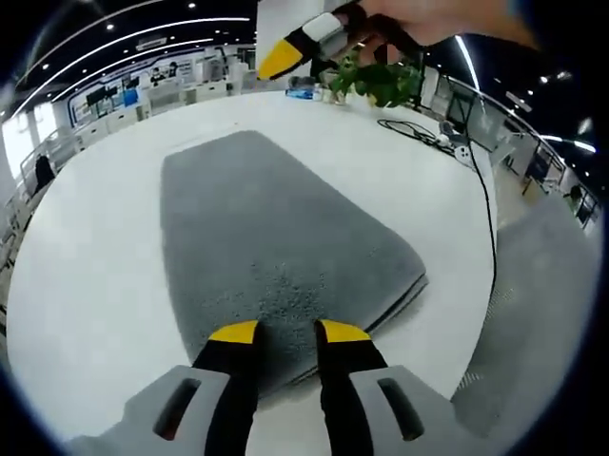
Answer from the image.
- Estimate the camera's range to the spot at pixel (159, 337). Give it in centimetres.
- Maybe 10.9cm.
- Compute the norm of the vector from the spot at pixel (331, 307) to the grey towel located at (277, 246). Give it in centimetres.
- About 6.6cm.
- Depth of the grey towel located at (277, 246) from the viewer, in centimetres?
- Depth: 16.3cm.
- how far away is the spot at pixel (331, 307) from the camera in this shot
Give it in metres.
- That's 0.127m.
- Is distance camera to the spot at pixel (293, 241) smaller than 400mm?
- yep
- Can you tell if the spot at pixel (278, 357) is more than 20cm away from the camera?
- nope
